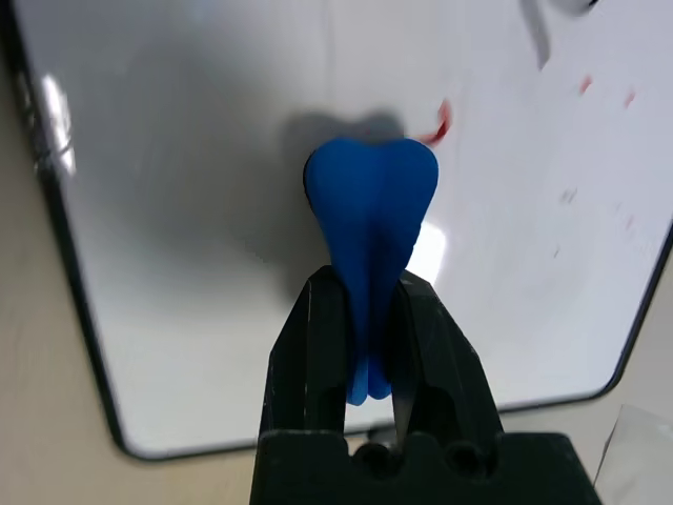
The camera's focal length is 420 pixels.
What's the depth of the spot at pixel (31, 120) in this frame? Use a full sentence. The range from the camera to the spot at pixel (31, 120) is 10.9 centimetres.
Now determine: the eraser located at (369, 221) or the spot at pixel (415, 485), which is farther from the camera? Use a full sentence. Of the eraser located at (369, 221) and the spot at pixel (415, 485), the one sitting further away is the eraser located at (369, 221).
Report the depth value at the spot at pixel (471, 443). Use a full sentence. The estimated depth of the spot at pixel (471, 443) from the camera is 6.5 centimetres.
